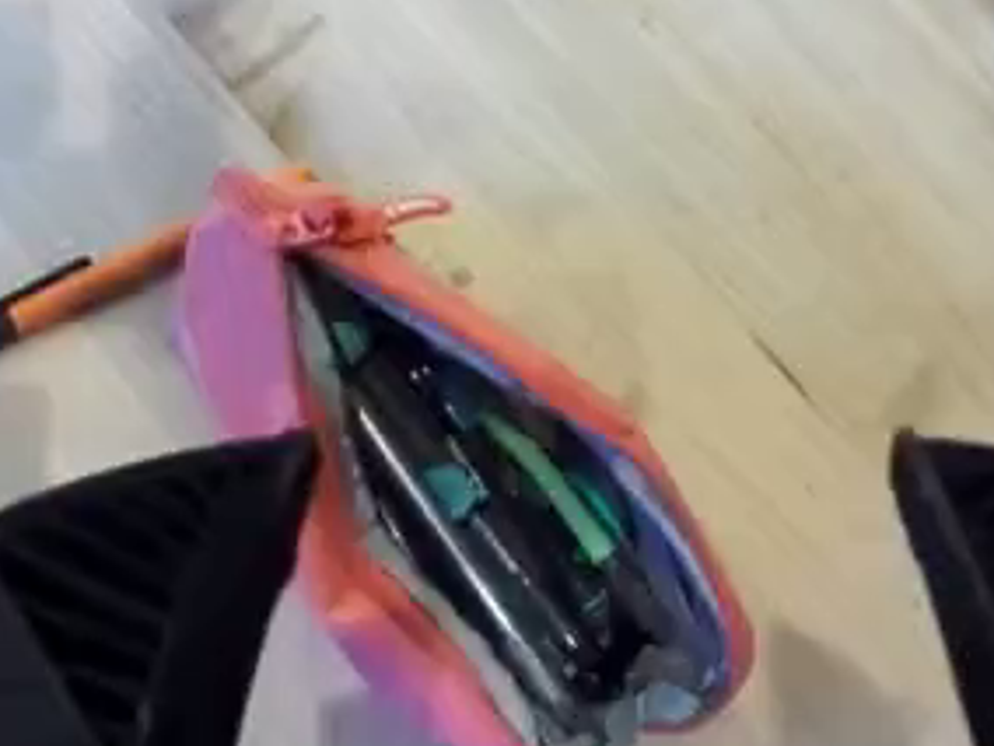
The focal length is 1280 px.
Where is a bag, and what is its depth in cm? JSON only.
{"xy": [572, 649], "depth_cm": 40.1}
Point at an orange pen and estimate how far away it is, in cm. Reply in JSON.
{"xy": [82, 281], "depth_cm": 44.2}
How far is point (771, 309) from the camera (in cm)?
47.0
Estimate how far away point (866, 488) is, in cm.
45.4
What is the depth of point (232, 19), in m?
0.484
